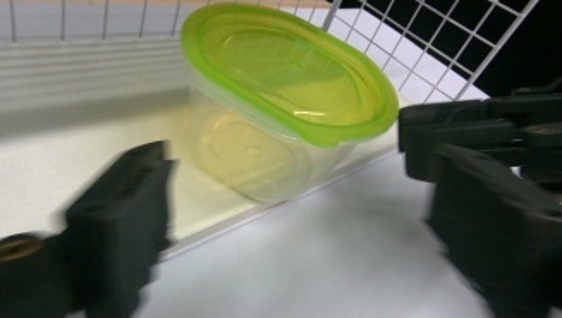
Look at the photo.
Operator: Point 351,241 from point 416,78, distance?
a: 16.0cm b: 79.0cm c: 27.2cm d: 46.4cm
Robot: c
Operator: Depth ordering question: point 100,274 in front of point 279,224 relative to the camera?
a: No b: Yes
Robot: b
Operator: How far are point 103,131 and point 518,160 from each other?
a: 37.7cm b: 26.1cm c: 18.1cm
Robot: c
Operator: Could you estimate how far point 518,160 is from the camera?
a: 13.8cm b: 48.8cm c: 26.0cm d: 91.6cm
Robot: a
Operator: Point 103,131 is how far from the camera?
a: 9.8cm b: 33.9cm c: 18.3cm
Robot: c
